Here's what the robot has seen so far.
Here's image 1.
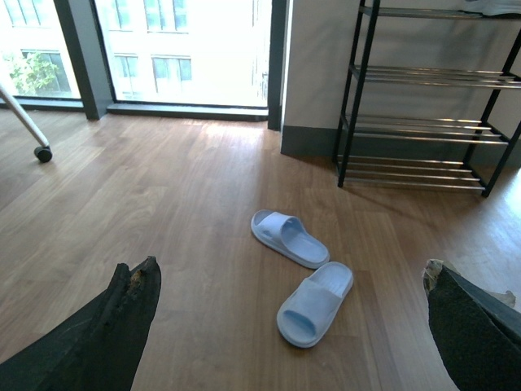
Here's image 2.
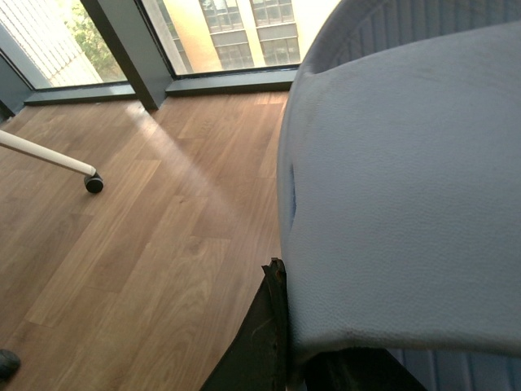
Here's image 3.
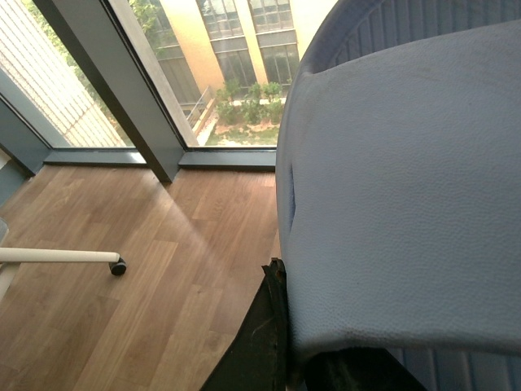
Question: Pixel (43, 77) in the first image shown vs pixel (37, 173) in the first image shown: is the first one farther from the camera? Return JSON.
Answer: {"result": true}

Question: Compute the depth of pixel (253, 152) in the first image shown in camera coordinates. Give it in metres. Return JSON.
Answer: {"result_m": 1.30}

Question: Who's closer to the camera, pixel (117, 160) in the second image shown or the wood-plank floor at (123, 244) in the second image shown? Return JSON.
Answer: {"result": "wood-plank floor at (123, 244) in the second image shown"}

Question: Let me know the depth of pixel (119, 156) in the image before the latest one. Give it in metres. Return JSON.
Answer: {"result_m": 1.11}

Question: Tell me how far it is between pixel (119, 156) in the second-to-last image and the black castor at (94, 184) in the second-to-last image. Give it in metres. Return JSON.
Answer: {"result_m": 0.16}

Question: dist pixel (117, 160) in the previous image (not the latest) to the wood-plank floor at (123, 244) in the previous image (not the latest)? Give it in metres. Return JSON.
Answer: {"result_m": 0.39}

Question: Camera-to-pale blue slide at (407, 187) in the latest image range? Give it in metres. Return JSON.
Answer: {"result_m": 0.06}

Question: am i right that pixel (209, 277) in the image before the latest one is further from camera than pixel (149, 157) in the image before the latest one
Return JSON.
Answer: {"result": false}

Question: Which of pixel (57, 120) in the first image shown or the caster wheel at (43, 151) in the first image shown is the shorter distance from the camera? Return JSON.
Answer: {"result": "caster wheel at (43, 151) in the first image shown"}

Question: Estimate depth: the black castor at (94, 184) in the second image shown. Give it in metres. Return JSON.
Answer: {"result_m": 0.99}

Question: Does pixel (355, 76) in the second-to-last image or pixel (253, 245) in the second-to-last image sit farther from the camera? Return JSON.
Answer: {"result": "pixel (253, 245) in the second-to-last image"}

